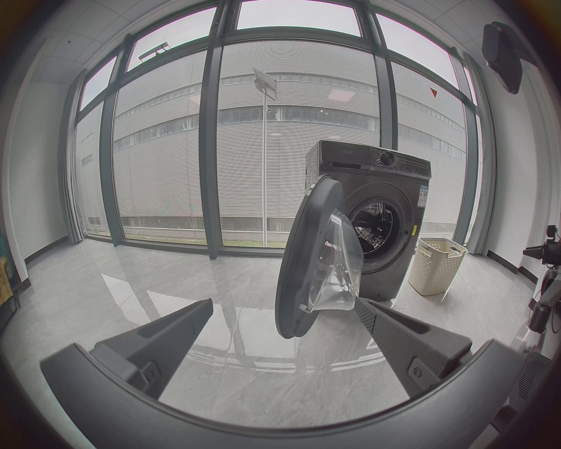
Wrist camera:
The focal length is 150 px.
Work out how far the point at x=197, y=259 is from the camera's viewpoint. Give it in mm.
The depth is 1242 mm.
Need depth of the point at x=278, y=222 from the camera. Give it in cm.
Roughly 129.9 cm.
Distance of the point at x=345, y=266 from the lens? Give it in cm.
I'd estimate 29.9 cm.
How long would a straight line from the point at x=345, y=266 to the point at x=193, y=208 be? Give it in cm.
About 137.4 cm, straight-line.
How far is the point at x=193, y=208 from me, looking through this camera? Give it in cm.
The depth is 128.4 cm.
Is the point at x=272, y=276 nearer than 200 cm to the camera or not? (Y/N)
Y.
